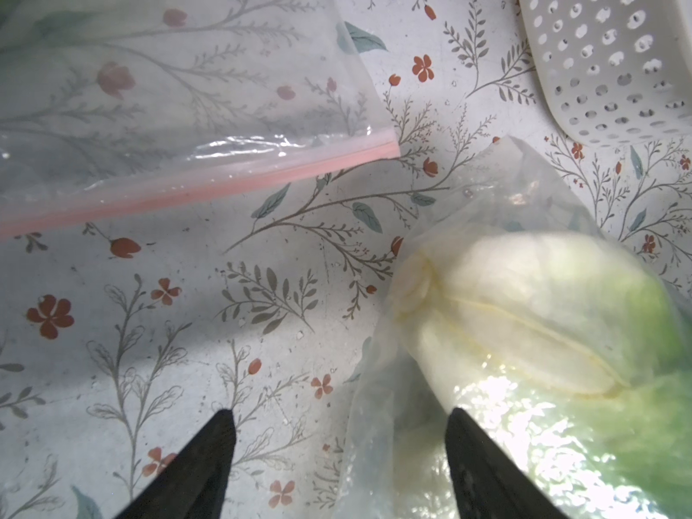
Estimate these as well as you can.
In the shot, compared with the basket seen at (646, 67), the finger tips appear lower.
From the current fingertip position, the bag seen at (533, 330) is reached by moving 6.6 cm right, 2.3 cm up and 1.6 cm forward.
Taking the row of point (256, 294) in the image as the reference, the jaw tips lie below it.
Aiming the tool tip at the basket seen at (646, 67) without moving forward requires 15.9 cm right and 10.3 cm up.
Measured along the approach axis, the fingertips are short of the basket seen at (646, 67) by 11.4 cm.
